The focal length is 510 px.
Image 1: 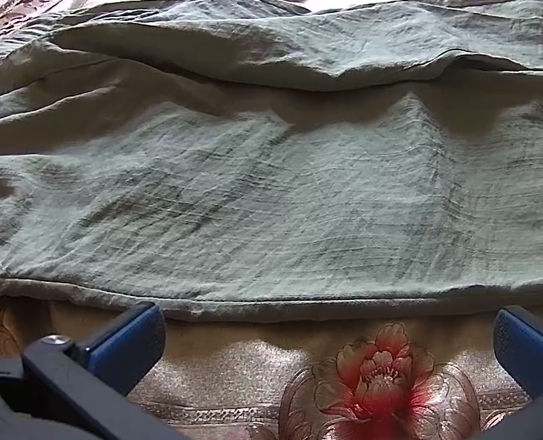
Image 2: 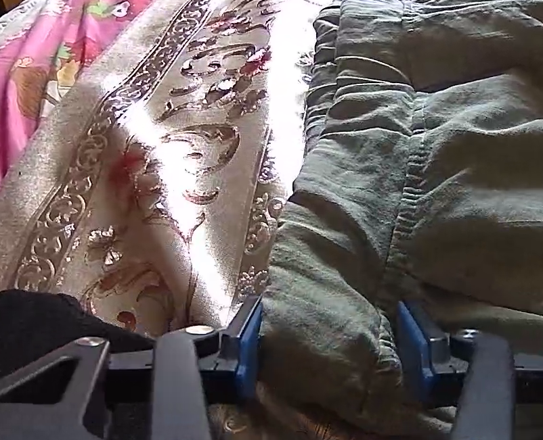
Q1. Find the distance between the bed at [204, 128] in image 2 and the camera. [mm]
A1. ~246 millimetres

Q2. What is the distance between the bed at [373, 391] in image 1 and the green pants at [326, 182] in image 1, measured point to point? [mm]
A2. ~120 millimetres

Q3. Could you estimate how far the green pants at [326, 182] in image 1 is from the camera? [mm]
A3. ~266 millimetres

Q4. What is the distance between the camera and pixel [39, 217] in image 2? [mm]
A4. ~225 millimetres

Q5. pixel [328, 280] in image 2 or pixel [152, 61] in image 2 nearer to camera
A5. pixel [328, 280] in image 2

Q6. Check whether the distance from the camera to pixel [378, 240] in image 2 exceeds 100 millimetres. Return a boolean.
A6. true

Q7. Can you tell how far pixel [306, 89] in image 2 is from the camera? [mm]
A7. ~251 millimetres

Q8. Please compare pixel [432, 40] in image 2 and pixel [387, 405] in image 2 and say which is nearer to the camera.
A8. pixel [387, 405] in image 2

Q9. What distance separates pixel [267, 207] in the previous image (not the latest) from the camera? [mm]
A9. ~255 millimetres

